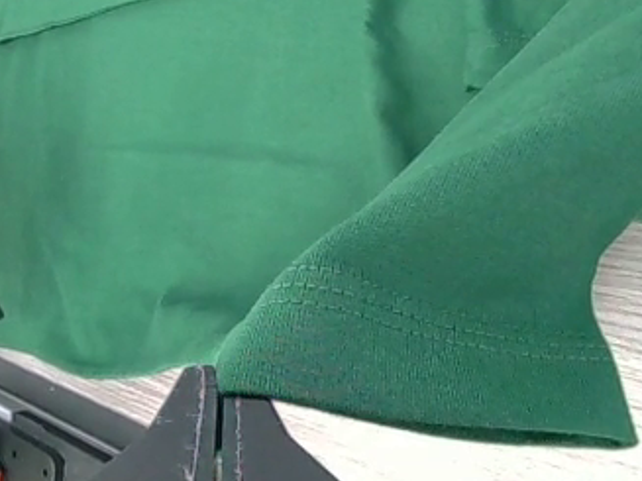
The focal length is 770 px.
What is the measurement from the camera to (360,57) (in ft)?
1.239

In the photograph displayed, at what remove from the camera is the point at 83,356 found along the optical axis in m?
0.510

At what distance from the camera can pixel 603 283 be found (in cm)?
31.8

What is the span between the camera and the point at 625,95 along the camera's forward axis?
22.4 cm

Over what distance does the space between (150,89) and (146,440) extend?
0.393 m

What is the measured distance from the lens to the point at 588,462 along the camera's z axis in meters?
0.322

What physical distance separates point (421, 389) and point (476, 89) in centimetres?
20.9

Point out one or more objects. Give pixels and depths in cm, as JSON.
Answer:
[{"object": "sleeve", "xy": [452, 328], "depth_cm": 17.4}]

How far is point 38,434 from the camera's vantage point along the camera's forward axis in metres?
0.544

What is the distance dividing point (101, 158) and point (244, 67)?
131 mm

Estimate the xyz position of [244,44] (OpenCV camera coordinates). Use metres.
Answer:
(-0.042, -0.105, 0.419)

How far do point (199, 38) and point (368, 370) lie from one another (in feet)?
1.079

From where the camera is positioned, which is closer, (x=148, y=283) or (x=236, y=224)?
(x=236, y=224)

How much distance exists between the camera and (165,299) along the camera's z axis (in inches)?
18.02

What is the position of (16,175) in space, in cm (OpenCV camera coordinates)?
(-22.4, -4.8, 55.0)

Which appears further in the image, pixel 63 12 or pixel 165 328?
pixel 63 12

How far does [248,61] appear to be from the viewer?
417mm

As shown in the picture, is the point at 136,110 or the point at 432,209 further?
the point at 136,110
